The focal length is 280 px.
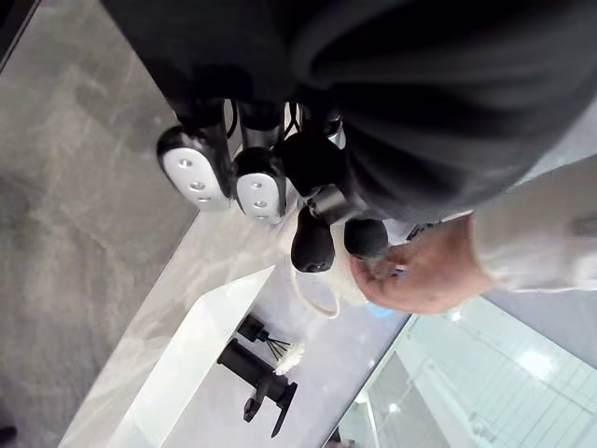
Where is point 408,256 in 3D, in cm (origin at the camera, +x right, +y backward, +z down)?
(7.8, -21.9, 1.7)

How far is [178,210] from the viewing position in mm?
144

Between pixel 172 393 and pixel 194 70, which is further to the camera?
pixel 172 393

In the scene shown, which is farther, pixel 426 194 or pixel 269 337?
pixel 269 337

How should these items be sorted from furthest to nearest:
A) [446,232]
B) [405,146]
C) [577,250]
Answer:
[446,232]
[577,250]
[405,146]

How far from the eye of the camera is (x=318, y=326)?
0.59 meters

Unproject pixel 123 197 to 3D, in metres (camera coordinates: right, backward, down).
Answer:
(-0.096, -0.146, -0.019)

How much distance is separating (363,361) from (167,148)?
0.60 meters

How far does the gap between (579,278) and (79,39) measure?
0.951ft

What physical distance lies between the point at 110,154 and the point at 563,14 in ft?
0.58

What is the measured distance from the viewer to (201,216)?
0.483 feet

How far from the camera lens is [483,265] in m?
0.17

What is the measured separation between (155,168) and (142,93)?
0.04 meters

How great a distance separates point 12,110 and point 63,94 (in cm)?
3.3

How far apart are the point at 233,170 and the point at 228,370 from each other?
607 millimetres

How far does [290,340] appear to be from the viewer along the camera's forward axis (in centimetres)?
59.2

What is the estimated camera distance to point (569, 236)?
13.7 centimetres

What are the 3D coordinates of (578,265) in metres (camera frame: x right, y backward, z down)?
(0.134, -0.138, 0.015)

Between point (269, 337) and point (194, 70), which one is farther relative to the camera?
point (269, 337)

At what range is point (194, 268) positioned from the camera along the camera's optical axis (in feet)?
0.58

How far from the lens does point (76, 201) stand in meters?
0.15

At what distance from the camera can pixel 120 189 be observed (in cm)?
14.6

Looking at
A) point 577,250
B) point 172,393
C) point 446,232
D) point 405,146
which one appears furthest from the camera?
point 172,393
